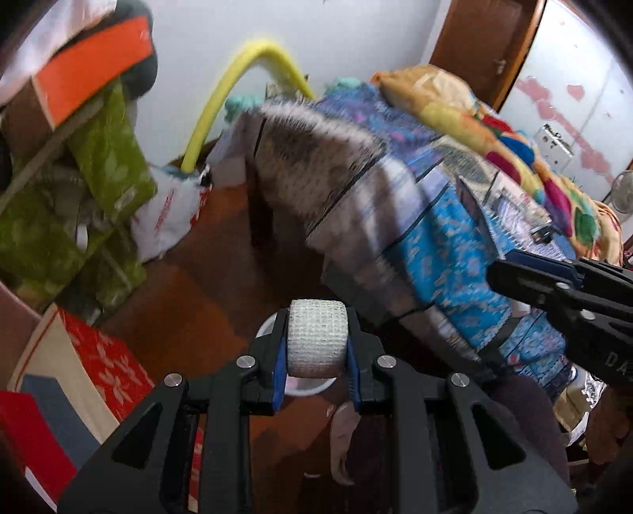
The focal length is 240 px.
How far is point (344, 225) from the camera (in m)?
0.37
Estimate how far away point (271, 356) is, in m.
0.08
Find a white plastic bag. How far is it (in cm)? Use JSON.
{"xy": [170, 214], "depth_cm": 66.8}
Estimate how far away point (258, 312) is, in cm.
67.8
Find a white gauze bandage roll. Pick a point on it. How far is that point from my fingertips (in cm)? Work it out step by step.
Where the fingertips would meet: pixel (316, 318), depth ≈ 13.1 cm
White gauze bandage roll: pixel (317, 324), depth ≈ 9.5 cm
Ahead = object depth - fingertip depth = 9.5 - 13.1 = -3.6 cm
Right of the fingertips ≈ 0.0 cm
Down from the fingertips ≈ -0.7 cm
Distance = √(ahead² + right² + down²) = √((-3.6)² + 0.0² + (-0.7)²) = 3.7 cm
